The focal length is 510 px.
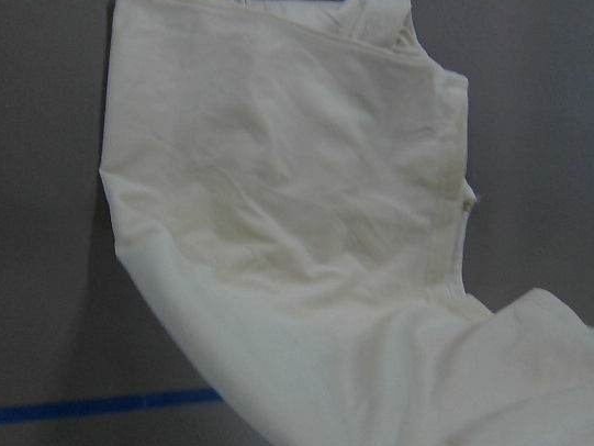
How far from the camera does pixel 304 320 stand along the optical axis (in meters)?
0.326

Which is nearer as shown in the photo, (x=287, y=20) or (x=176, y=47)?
(x=176, y=47)

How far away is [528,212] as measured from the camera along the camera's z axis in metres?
0.454

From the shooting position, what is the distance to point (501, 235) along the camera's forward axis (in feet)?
1.455

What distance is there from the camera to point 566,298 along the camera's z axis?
471mm

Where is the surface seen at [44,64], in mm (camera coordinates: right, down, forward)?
(-150, -94, 309)

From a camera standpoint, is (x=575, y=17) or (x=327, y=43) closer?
(x=327, y=43)

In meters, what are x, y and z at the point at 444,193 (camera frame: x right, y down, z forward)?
(0.117, -0.023, 0.406)

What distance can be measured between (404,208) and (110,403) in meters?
0.250

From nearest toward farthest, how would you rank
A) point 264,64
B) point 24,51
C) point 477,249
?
point 24,51 < point 264,64 < point 477,249

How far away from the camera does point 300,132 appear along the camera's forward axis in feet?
1.198

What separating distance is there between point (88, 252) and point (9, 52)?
124 mm

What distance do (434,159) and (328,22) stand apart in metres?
0.131

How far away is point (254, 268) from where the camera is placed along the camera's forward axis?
0.341 metres

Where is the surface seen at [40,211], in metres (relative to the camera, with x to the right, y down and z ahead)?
(-0.153, -0.007, 0.308)

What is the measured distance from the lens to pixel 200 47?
33.5 centimetres

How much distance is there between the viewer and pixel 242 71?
1.126 ft

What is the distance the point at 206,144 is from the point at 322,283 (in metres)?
0.124

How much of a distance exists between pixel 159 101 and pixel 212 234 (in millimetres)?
89

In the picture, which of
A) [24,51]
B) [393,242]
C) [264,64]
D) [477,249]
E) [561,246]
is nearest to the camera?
[24,51]

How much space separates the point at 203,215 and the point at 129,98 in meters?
0.084

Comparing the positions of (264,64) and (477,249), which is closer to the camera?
(264,64)

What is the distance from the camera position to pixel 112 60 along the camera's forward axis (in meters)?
0.314
